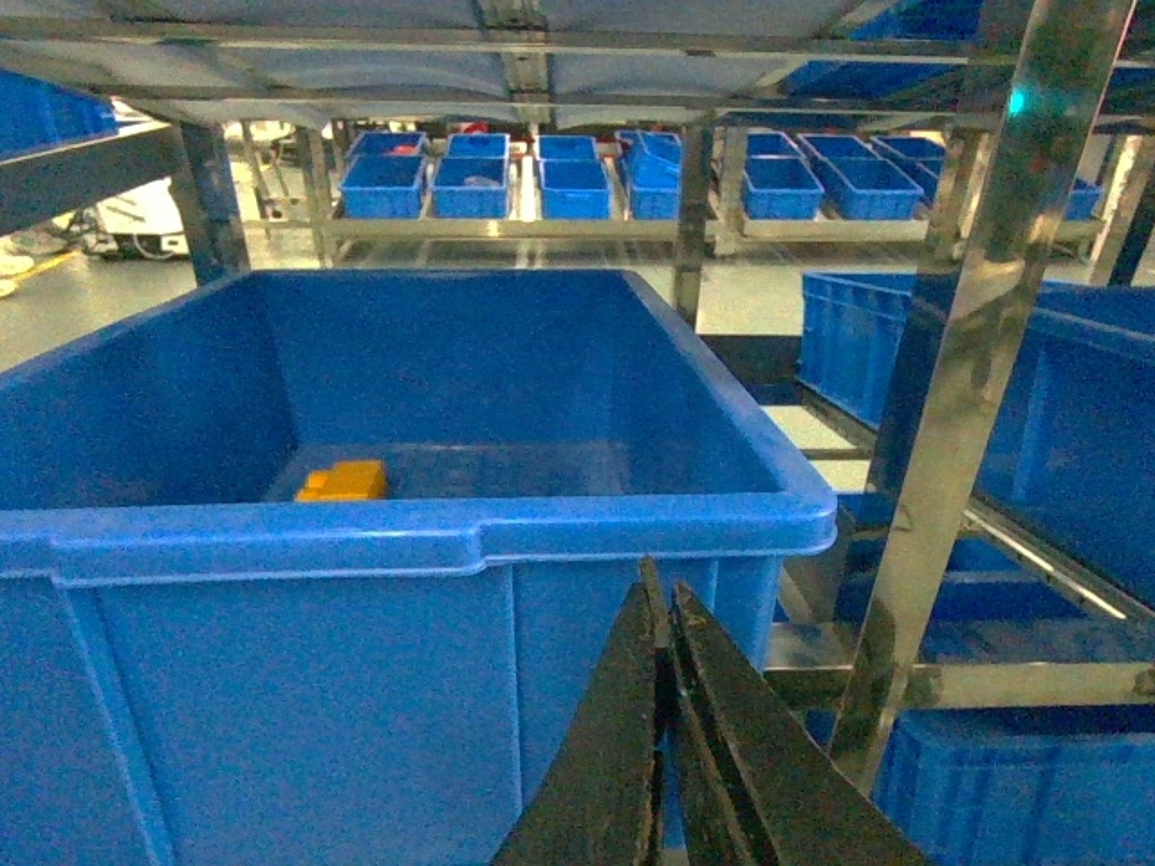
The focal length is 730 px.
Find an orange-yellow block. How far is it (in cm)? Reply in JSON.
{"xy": [340, 480], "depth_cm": 55.6}
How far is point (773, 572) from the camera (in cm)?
24.7
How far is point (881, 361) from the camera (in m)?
0.85
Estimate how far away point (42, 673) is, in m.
0.23
